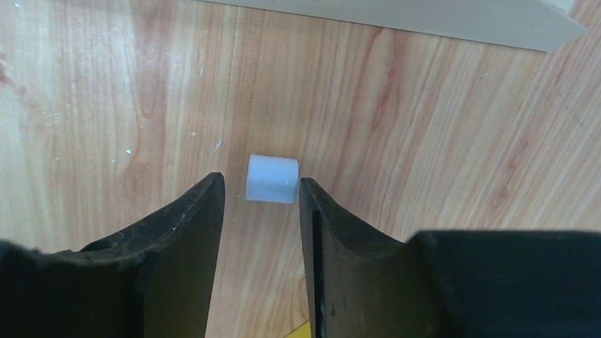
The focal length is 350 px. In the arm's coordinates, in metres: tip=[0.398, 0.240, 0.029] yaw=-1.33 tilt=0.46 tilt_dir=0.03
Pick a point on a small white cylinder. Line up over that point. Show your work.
Small white cylinder: pixel (272, 177)
Where the gripper would land: (260, 184)
Offset right in the picture: about 0.004 m
Offset up in the picture: about 0.005 m
Picture right, in the arm's axes = (cos(yaw), sin(yaw)) = (cos(-1.33), sin(-1.33)) = (0.238, -0.971)
Picture up, in the arm's axes = (-sin(yaw), cos(yaw)) = (0.971, 0.238)
Move = offset right * picture right + offset up * picture up = 0.004 * (0.238, -0.971) + 0.005 * (0.971, 0.238) = (0.006, -0.003) m
Goal = tip + move = (0.398, 0.240) + (0.006, -0.003) = (0.404, 0.237) m
Length of the move = sqrt(0.006^2 + (-0.003)^2) = 0.007 m
Lined up to begin with (within 0.02 m)? 0.007 < 0.02, so yes
